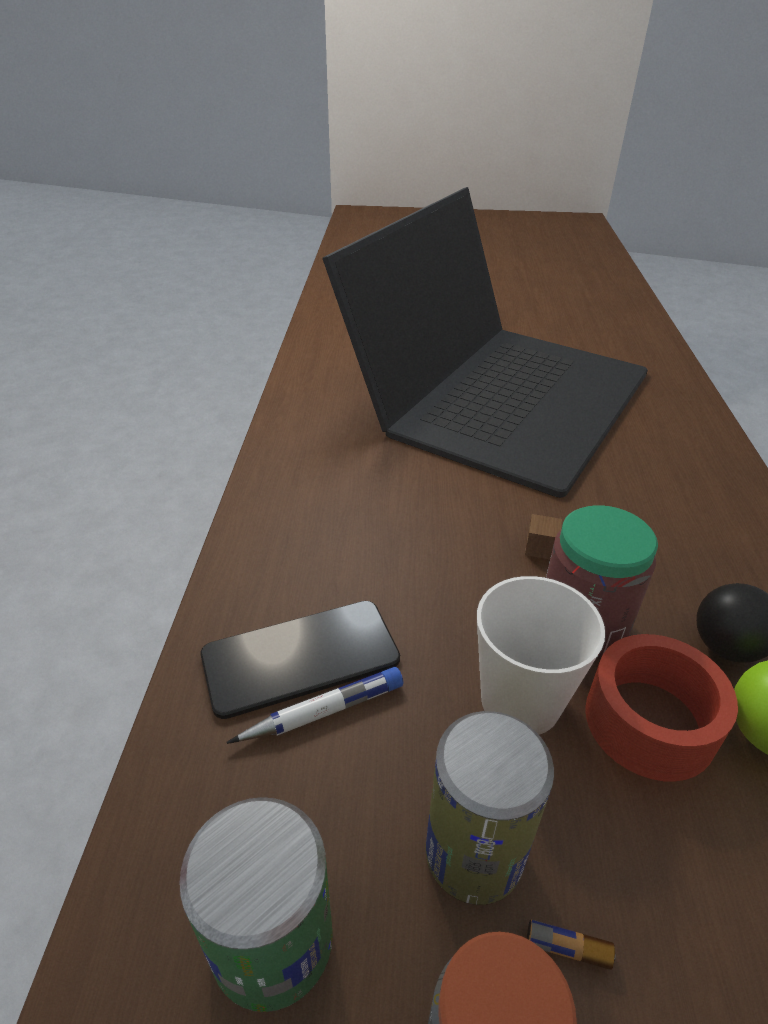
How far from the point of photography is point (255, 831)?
356 millimetres

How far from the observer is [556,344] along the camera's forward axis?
1028 millimetres

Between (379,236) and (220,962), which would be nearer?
(220,962)

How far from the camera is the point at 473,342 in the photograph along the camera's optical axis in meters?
0.996

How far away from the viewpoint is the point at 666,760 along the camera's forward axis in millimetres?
481

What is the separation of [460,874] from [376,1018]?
8.9 cm

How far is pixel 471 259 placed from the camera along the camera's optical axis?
3.230 feet

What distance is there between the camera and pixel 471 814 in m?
0.359

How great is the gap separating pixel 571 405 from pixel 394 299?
0.270m

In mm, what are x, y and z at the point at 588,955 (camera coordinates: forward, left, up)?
(399, -121, -263)

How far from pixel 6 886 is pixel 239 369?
1756mm

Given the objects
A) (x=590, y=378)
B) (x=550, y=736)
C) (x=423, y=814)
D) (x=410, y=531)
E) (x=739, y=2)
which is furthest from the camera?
(x=739, y=2)

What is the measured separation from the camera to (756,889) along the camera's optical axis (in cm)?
44.1

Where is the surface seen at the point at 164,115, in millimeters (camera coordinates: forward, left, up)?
(3787, 1236, 2233)

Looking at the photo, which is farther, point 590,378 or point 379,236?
point 590,378

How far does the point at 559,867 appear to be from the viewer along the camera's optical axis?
44.9 cm

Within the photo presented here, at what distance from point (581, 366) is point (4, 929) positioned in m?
1.223
